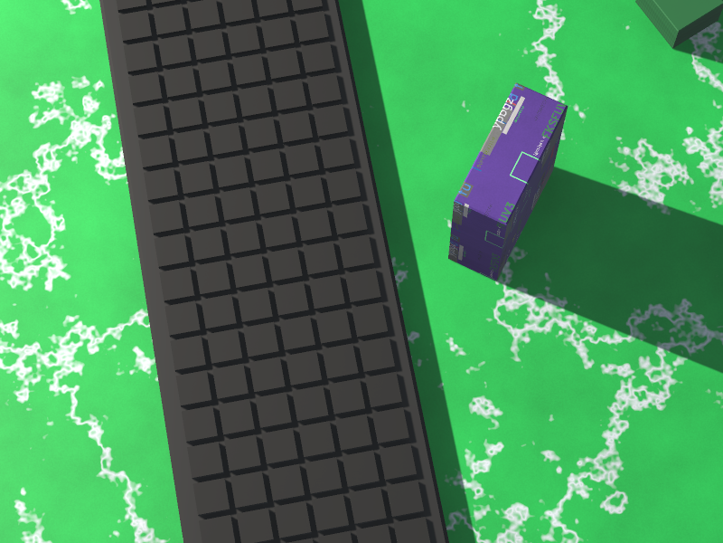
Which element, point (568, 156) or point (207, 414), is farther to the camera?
point (568, 156)

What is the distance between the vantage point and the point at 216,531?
87.9 cm

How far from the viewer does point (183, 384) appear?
2.967 feet

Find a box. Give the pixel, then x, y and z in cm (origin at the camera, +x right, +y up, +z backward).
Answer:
(505,181), at (7.0, 4.4, -86.4)

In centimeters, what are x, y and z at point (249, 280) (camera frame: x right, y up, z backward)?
(-5.8, -0.4, -92.2)

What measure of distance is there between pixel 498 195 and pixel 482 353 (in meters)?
0.102

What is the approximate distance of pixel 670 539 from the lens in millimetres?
892

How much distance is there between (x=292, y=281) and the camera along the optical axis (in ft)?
3.034

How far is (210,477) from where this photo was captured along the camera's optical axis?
891 millimetres

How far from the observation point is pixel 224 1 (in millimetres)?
975

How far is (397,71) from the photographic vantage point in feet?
3.211

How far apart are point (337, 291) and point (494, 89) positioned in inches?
5.92

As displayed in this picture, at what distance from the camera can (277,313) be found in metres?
0.919

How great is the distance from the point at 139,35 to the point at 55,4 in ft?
0.199

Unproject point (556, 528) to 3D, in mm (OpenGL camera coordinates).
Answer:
(98, -129, -895)

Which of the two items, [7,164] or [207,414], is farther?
[7,164]

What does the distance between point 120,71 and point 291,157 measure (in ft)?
0.353
